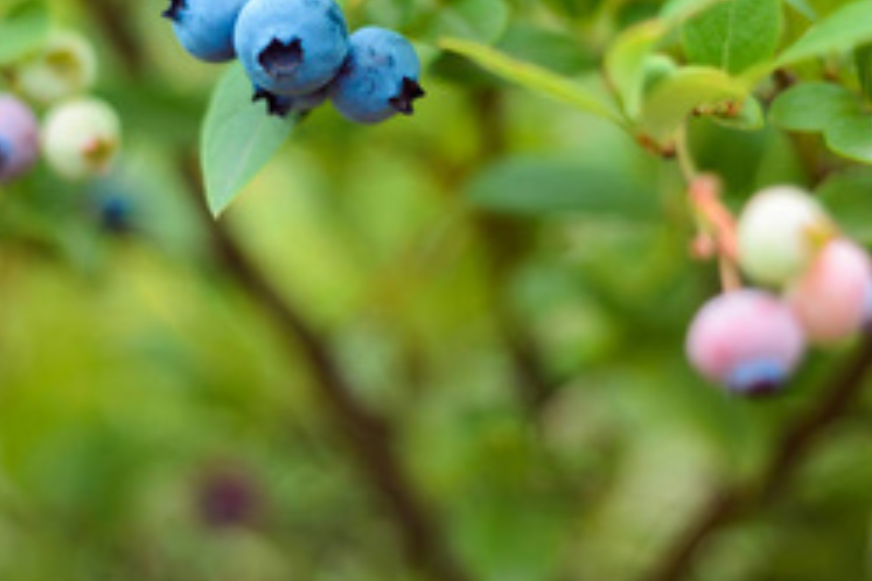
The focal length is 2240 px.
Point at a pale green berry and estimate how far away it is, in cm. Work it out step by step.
Location: (779, 232)
Endpoints: (747, 274), (810, 197)
Apparent size = sqrt((810 - 747)^2 + (274 - 197)^2) = 99 px
True size: about 1.1 cm
Distance from the camera = focal length * true size / apparent size = 2240 * 1.1 / 99 = 24.9 cm
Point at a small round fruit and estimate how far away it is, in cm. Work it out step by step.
Location: (744, 341)
Endpoints: (688, 334), (803, 351)
Apparent size = sqrt((803 - 688)^2 + (351 - 334)^2) = 116 px
True size: about 1.2 cm
Distance from the camera = focal length * true size / apparent size = 2240 * 1.2 / 116 = 23.2 cm
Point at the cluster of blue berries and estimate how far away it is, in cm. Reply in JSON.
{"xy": [292, 43], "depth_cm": 25.5}
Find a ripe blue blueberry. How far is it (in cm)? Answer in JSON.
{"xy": [292, 40], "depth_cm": 25.5}
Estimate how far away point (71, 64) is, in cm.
32.4
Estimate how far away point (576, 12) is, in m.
0.324
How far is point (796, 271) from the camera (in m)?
0.237
